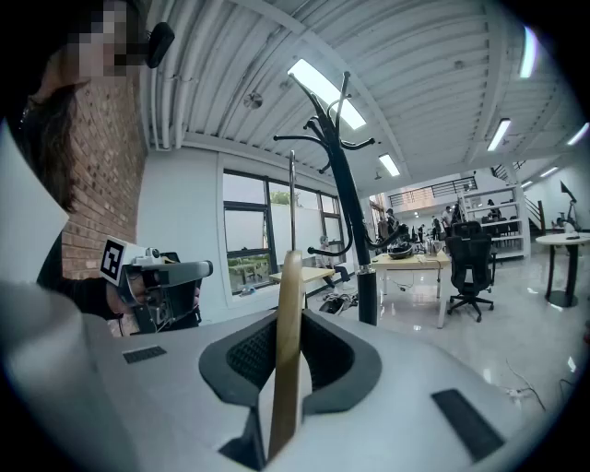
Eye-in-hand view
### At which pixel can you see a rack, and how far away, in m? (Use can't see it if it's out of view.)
[346, 184], 0.36 m

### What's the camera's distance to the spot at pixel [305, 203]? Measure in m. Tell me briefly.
Maybe 3.38 m.

